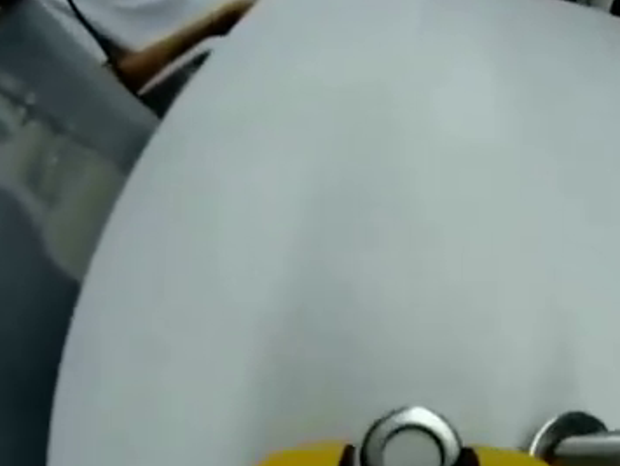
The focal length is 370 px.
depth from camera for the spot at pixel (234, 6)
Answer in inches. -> 22.6 inches.
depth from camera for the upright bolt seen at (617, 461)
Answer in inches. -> 1.9 inches.
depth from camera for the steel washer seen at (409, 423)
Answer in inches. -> 4.3 inches.
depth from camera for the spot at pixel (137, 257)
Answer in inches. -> 7.2 inches.
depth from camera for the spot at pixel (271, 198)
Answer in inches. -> 7.2 inches.
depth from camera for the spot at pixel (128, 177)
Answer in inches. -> 9.5 inches.
